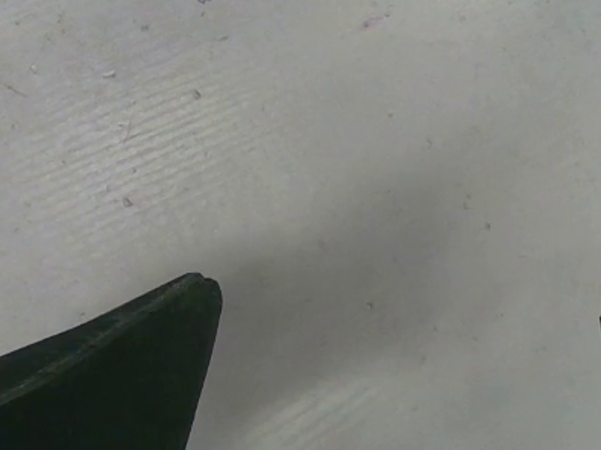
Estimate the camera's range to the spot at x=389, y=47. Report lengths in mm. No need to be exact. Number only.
224
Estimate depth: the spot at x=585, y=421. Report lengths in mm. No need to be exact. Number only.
236
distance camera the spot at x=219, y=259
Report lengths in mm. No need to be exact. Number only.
219
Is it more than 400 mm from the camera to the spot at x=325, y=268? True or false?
False
